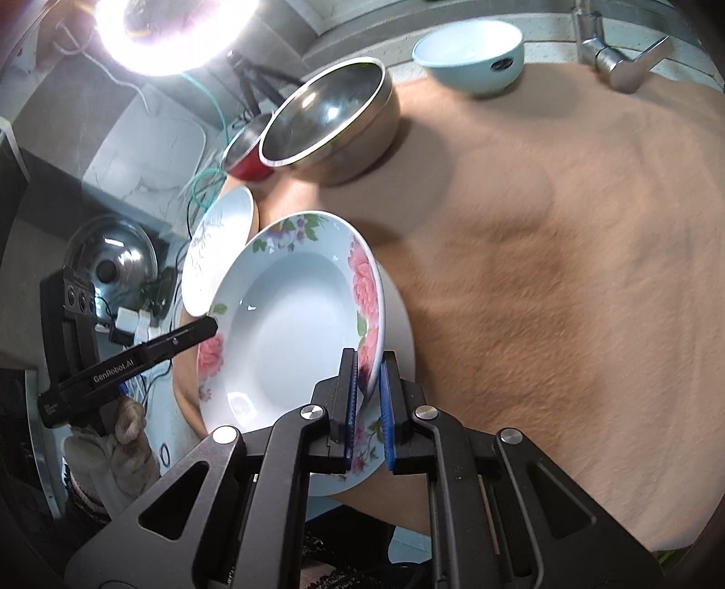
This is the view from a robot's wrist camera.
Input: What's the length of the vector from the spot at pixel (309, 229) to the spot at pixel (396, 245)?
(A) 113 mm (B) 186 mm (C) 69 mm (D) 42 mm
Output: C
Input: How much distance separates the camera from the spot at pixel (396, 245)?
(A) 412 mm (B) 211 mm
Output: B
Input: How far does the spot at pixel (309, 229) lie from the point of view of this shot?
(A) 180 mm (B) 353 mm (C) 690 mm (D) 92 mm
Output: A
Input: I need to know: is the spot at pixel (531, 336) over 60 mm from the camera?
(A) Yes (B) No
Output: A
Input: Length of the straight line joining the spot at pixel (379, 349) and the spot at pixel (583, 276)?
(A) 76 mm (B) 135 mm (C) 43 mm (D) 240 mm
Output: B
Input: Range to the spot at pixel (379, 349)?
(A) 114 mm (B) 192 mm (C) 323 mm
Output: A
